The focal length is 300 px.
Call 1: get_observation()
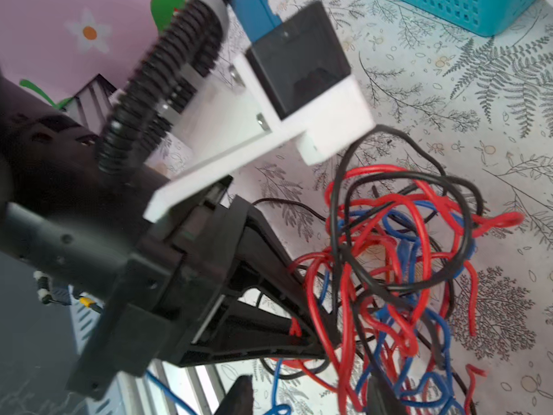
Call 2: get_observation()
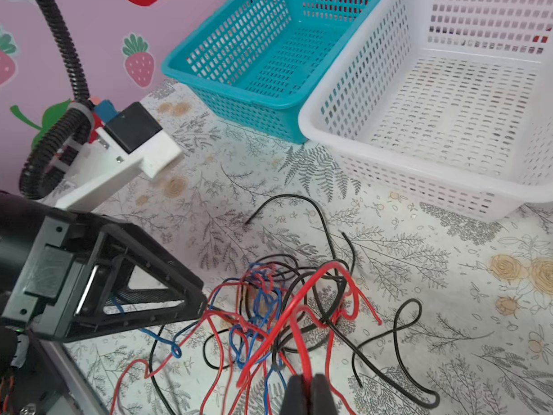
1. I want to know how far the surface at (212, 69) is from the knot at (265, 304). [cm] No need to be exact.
39 centimetres.
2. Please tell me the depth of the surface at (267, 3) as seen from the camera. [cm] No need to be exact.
59 centimetres.
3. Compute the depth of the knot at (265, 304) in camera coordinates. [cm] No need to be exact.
35 centimetres.
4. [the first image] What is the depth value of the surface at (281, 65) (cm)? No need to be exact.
10 centimetres.
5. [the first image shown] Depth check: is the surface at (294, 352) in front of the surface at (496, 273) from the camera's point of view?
Yes.
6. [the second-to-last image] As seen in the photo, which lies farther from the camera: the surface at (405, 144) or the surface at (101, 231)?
The surface at (405, 144).
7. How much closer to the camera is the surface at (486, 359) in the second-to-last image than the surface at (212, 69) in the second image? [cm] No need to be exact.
35 centimetres.
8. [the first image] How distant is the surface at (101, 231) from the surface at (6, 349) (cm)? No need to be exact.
41 centimetres.
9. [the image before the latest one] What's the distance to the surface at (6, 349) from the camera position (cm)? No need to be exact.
39 centimetres.
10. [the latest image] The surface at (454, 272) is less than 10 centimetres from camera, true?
No.
